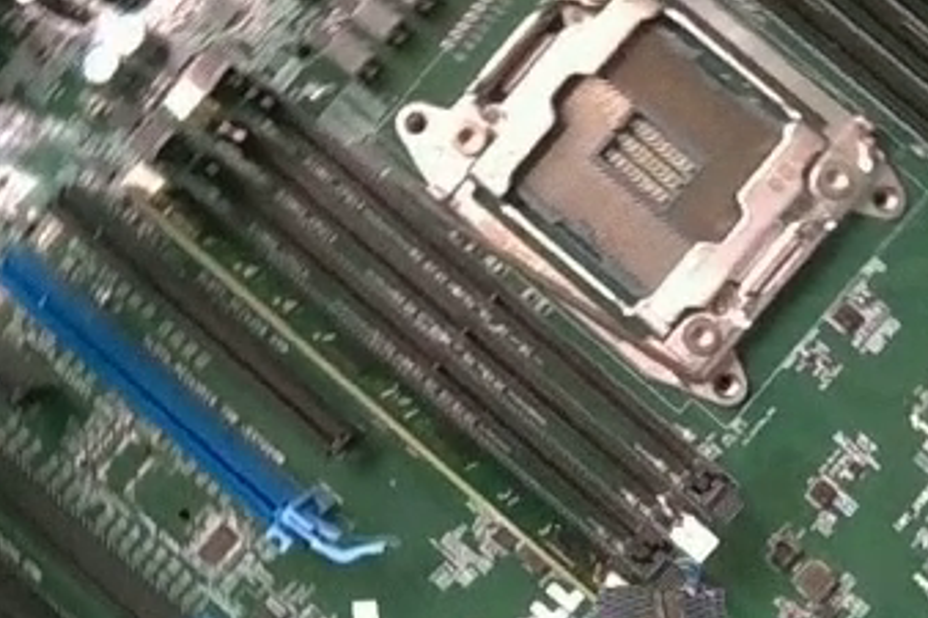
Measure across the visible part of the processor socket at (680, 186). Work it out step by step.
Real size ≈ 8.4 cm
Edge pixels: (506, 42), (792, 278)
Apparent size = √((792 - 506)² + (278 - 42)²) = 371 px
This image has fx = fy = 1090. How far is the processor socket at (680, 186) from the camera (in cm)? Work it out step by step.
Depth = focal length · real size / apparent size = 1090 · 8.4 / 371 = 24.7 cm
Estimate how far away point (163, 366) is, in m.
0.257
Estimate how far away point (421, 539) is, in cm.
25.4
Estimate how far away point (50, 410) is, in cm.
25.9
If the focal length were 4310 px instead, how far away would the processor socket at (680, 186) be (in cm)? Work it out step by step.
Depth = focal length · real size / apparent size = 4310 · 8.4 / 371 = 97.6 cm
